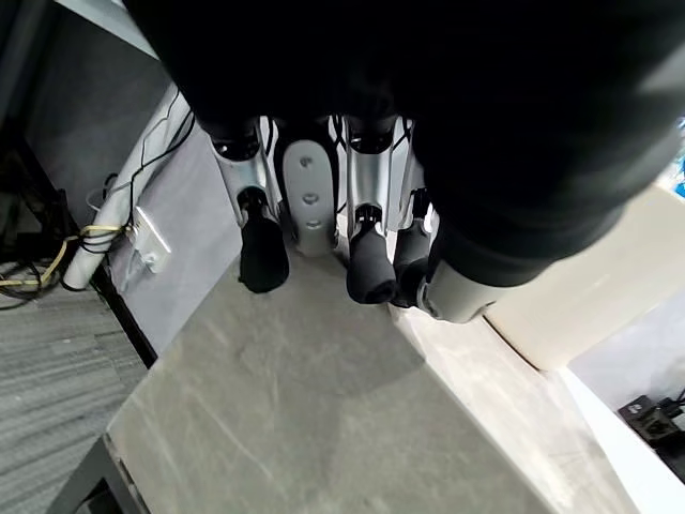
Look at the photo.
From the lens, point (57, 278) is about 79 cm away.
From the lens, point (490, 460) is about 11 cm away.
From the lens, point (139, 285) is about 78 cm away.
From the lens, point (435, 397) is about 12 cm away.
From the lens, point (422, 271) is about 11 cm away.
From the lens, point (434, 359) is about 12 cm away.
